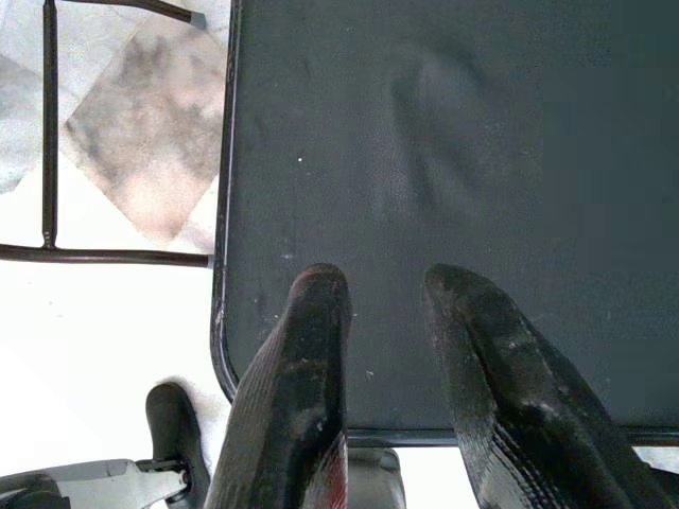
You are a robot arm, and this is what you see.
delta depth the surface at (x=103, y=329) vs the surface at (x=521, y=168) (inches)?
16.1 in.

Give me the range from the camera to the black chair seat @ (x=476, y=137). Measure in inches.
11.5 in.

how far between the black chair seat @ (x=476, y=137) and the surface at (x=521, y=168)
Measure in inches.
1.4 in.

How far is the surface at (x=103, y=329) from the surface at (x=89, y=35) (inches)?
22.3 in.

